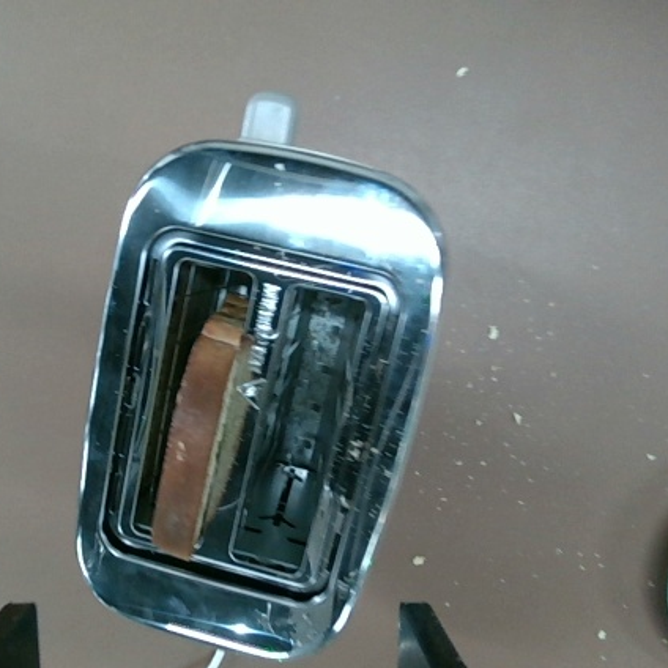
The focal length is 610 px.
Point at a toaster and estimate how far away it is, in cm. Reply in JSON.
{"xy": [262, 419], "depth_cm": 29.7}
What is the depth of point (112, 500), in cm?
30.2
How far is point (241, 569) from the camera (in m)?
0.30
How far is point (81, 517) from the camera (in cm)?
30.8
